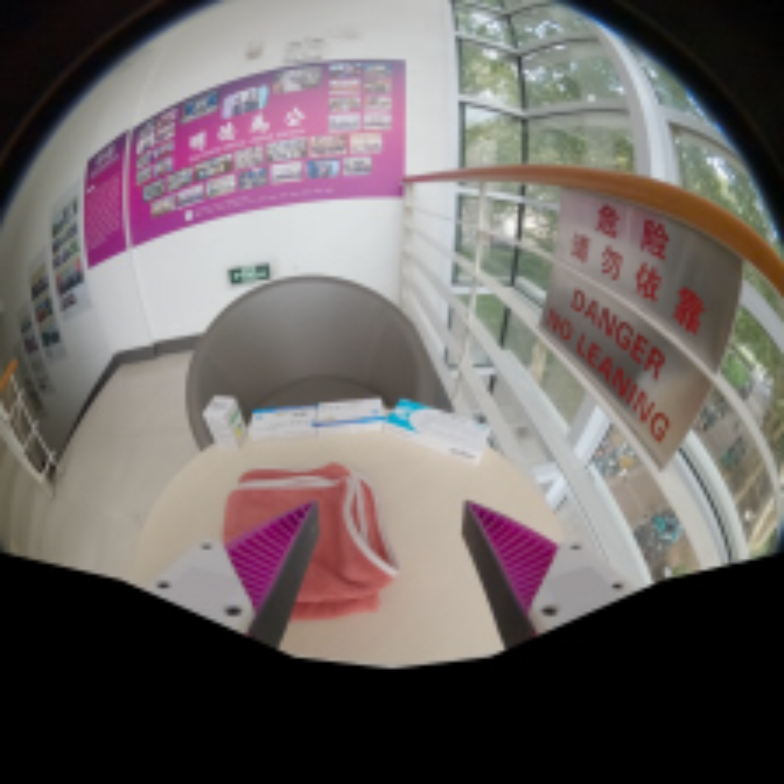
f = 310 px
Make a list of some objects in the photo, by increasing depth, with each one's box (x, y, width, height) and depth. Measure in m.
small white box: [203, 396, 42, 52], 0.409 m
blue and white box: [385, 399, 105, 63], 0.441 m
small white box: [248, 406, 70, 35], 0.473 m
small white box: [315, 399, 70, 35], 0.487 m
gray chair: [186, 276, 266, 172], 1.046 m
green exit sign: [228, 262, 42, 25], 1.943 m
white metal railing: [402, 168, 372, 416], 2.158 m

